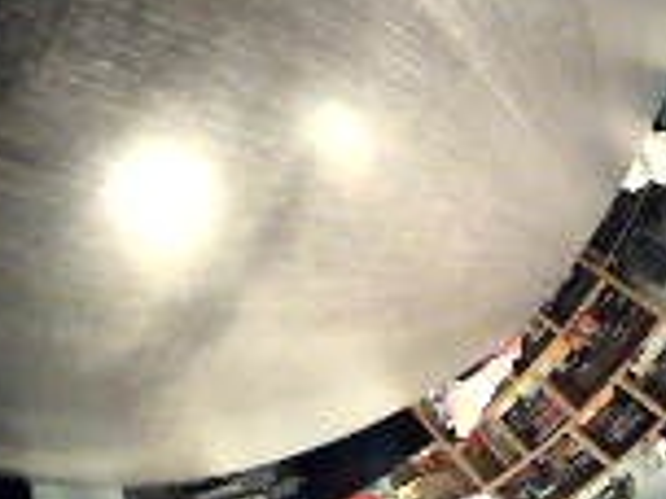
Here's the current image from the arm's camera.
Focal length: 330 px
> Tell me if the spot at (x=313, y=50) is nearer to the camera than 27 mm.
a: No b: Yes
a
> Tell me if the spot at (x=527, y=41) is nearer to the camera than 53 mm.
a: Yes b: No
b
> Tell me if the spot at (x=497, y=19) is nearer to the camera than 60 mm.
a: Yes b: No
b
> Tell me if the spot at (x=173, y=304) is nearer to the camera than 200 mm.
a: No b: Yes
b
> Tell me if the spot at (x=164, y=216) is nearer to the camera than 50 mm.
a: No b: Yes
a
